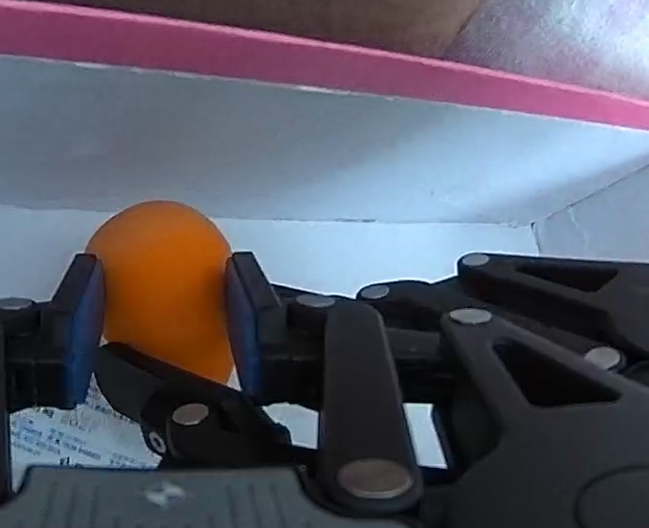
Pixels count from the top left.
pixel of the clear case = no clear case visible
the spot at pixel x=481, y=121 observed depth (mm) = 192
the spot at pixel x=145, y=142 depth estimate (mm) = 170
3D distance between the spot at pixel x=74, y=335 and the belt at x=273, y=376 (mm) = not in frame
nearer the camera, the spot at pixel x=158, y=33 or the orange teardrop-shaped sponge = spot at pixel x=158, y=33
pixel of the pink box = x=250, y=52
